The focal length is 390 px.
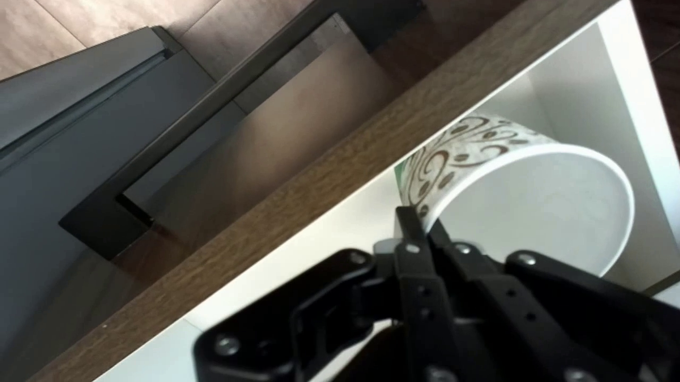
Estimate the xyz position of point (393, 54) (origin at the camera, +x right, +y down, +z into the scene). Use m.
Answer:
(0.022, -0.059, 0.166)

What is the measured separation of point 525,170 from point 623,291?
0.320ft

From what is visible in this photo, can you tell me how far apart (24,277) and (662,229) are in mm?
401

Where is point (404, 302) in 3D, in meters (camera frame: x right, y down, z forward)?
(0.015, 0.026, 0.093)

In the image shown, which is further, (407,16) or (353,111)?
(407,16)

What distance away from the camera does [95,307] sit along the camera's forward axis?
0.18 meters

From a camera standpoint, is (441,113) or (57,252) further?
(57,252)

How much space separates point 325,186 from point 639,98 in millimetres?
138

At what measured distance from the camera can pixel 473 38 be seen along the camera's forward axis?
125 mm

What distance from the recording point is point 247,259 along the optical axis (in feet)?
0.50

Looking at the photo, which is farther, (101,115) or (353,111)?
(101,115)

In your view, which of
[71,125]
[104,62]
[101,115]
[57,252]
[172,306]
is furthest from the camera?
[104,62]

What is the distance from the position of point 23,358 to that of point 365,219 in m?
0.20

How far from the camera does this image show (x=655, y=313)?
9.6cm

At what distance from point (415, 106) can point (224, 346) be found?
0.09 m

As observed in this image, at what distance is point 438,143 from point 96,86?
0.46 metres

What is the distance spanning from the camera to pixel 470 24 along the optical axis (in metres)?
0.14

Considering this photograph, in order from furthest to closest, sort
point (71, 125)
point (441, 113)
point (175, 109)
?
point (175, 109) → point (71, 125) → point (441, 113)

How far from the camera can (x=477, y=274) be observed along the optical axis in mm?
108

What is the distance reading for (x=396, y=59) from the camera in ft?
0.52

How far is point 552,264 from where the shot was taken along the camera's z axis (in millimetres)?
117

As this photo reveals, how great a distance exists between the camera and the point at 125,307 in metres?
0.15

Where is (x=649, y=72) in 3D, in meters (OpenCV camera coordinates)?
(0.125, -0.049, 0.158)
